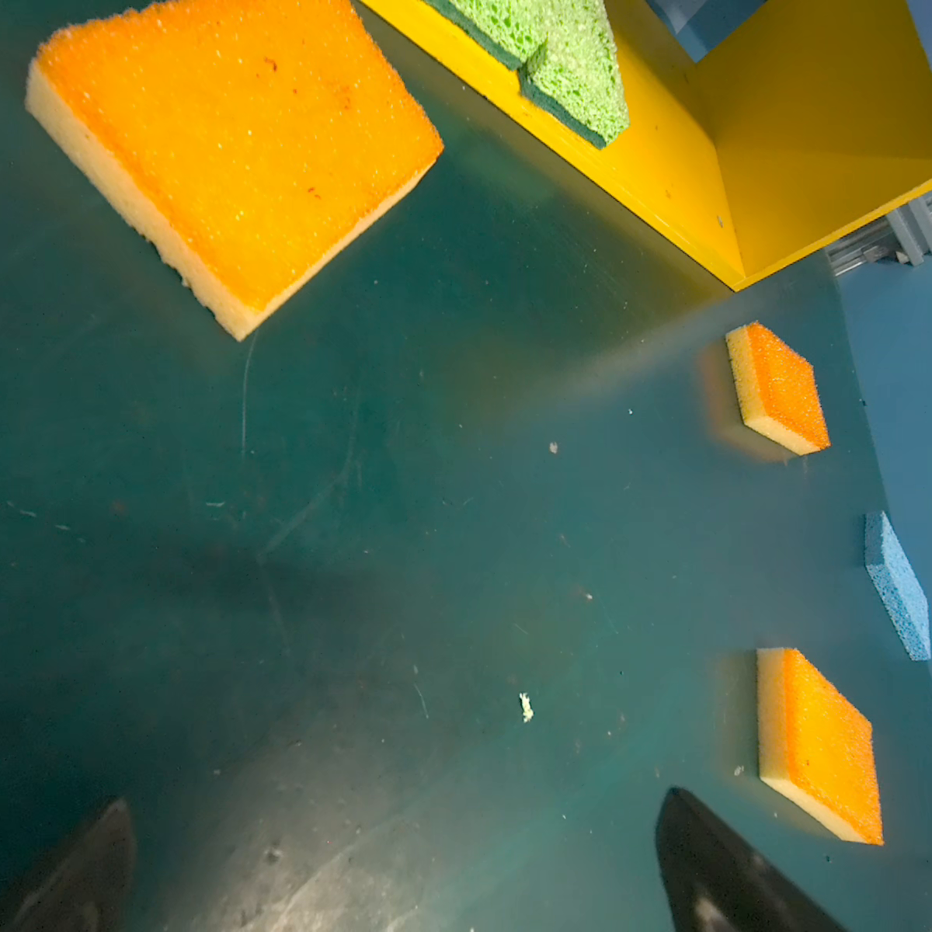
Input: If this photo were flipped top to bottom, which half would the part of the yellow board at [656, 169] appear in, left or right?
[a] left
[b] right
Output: b
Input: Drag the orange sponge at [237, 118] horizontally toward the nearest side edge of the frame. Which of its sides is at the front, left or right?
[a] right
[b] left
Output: b
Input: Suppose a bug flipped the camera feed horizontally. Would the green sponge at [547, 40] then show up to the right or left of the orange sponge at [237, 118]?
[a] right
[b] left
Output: b
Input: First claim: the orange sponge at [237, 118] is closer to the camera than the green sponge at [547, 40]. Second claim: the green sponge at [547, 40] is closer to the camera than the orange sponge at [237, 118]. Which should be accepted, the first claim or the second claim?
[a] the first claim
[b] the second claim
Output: a
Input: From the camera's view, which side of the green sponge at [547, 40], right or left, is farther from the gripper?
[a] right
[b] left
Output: a
